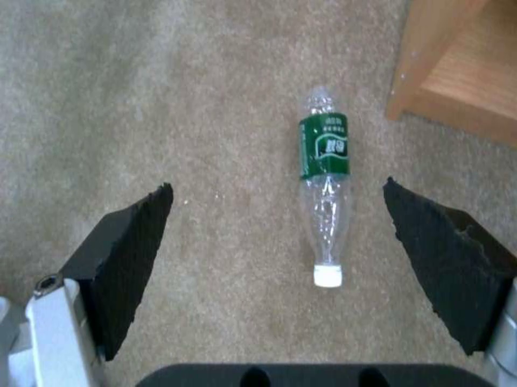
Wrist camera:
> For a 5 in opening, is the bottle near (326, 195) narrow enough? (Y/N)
Y
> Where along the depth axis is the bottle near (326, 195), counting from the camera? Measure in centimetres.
30.9 cm
